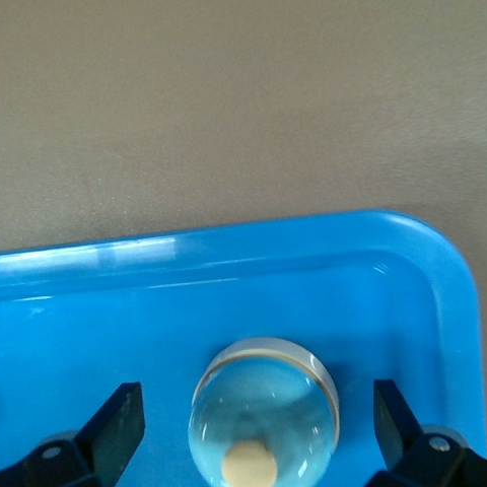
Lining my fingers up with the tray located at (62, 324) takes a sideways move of 0.094 meters to the left.
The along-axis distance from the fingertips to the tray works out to 0.025 meters.
